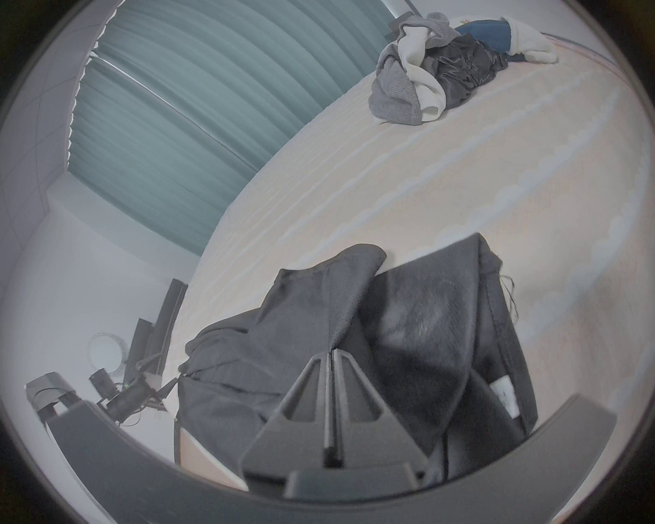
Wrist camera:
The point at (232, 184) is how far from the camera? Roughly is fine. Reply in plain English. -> I'd estimate 60 in.
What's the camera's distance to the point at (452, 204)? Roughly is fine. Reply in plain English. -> It's roughly 5 in from the lens.
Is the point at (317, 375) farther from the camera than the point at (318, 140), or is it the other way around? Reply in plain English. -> The point at (318, 140) is deeper.
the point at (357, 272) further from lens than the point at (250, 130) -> nope
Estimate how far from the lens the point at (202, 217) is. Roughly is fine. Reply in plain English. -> 69 in or so.
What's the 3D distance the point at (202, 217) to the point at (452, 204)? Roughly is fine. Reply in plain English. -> I get 91 in.
